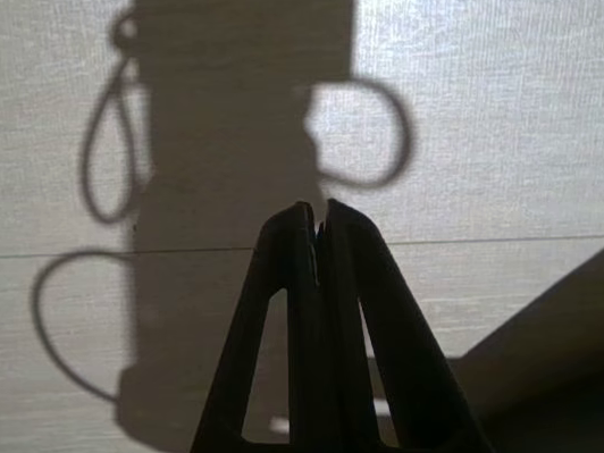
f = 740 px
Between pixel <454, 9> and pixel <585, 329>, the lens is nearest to pixel <454, 9>.
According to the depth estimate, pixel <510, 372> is 53.4 centimeters from the camera.
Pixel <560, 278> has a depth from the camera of 51.0 centimeters.
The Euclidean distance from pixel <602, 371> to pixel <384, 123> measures 24.1 centimeters.
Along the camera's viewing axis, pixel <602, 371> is 53.4 centimeters out.
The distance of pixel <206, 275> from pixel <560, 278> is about 23.8 centimeters.
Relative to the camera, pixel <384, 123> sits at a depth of 46.8 centimeters.
